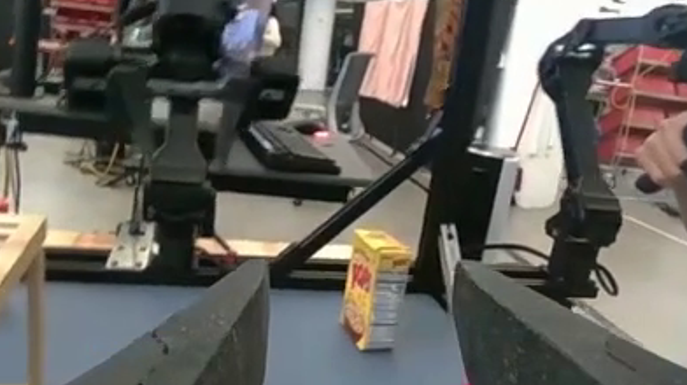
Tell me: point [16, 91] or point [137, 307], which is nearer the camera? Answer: point [137, 307]
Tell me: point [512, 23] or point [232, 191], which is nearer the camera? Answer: point [232, 191]
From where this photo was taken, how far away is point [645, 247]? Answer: 4.1 m
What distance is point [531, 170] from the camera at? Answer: 4.5 m
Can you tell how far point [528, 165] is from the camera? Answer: 4.5 m
